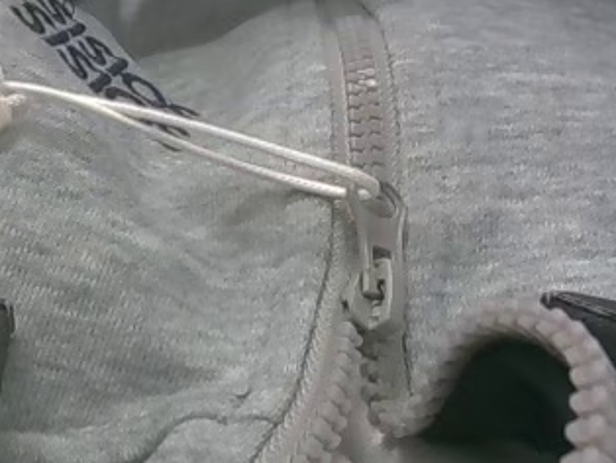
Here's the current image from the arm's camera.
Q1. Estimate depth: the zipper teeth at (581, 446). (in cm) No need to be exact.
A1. 7

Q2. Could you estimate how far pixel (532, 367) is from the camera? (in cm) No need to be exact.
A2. 10

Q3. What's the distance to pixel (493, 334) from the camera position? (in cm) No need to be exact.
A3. 10

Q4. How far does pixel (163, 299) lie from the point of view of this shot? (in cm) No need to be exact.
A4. 11

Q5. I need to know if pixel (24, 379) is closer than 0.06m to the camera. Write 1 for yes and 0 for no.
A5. 0

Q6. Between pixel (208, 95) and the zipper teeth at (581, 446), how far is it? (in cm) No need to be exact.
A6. 12

